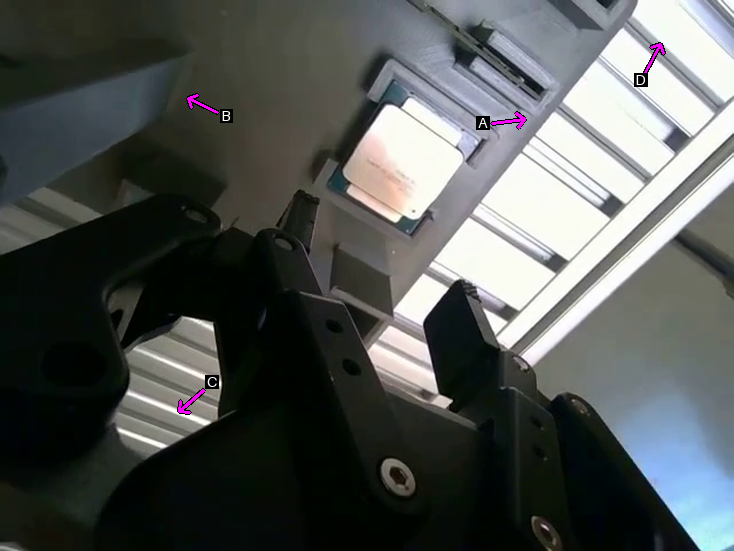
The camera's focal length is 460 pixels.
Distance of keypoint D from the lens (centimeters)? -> About 19.3 centimeters.
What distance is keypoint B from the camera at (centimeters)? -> About 19.4 centimeters.
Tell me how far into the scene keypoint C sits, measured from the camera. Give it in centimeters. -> About 30.4 centimeters.
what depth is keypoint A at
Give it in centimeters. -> About 20.1 centimeters.
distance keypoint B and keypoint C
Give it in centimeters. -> About 20.7 centimeters.
